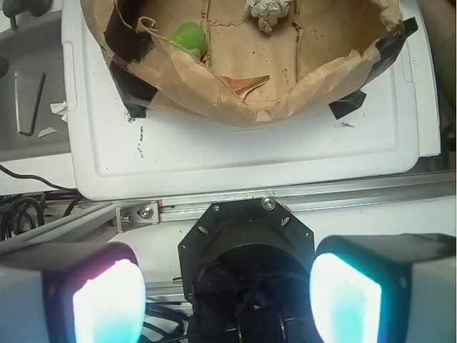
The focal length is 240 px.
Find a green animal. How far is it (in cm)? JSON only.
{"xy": [190, 33], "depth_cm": 23.7}
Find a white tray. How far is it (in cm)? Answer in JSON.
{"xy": [235, 157], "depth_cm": 28.4}
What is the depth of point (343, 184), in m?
0.284
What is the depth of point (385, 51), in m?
0.145
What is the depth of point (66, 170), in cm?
30.5
